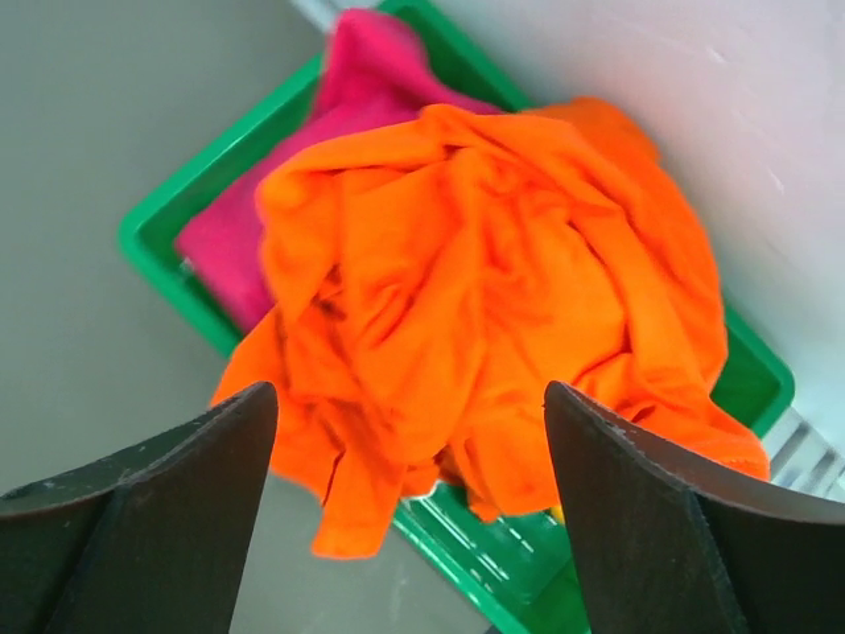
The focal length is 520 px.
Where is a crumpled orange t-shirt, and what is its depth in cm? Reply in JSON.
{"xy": [489, 292], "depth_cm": 23.2}
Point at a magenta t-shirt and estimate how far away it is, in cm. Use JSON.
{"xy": [358, 79], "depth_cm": 32.5}
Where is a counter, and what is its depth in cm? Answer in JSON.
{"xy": [79, 107], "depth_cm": 35.7}
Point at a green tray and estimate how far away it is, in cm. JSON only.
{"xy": [173, 198], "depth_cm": 30.2}
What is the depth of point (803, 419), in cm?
40.1
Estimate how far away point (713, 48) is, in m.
0.236
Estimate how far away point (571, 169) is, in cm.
24.7
